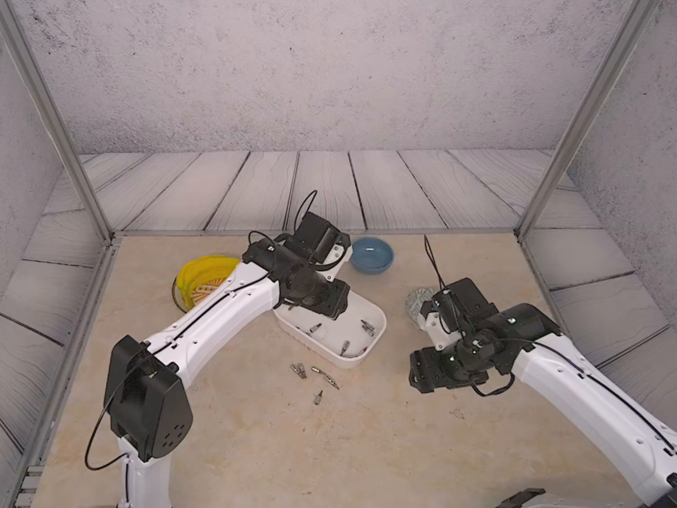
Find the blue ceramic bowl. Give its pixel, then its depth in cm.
(369, 256), 116.1 cm
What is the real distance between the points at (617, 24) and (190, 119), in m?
0.891
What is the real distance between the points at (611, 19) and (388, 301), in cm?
71.6
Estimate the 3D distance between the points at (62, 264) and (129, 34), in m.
0.540
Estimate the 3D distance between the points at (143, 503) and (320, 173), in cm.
82.1
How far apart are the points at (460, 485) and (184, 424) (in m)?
0.575
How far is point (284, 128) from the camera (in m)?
1.030
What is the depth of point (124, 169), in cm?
111.4
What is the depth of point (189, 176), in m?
1.129
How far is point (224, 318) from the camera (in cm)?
52.9
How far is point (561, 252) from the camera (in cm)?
120.9
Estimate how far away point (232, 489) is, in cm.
81.5
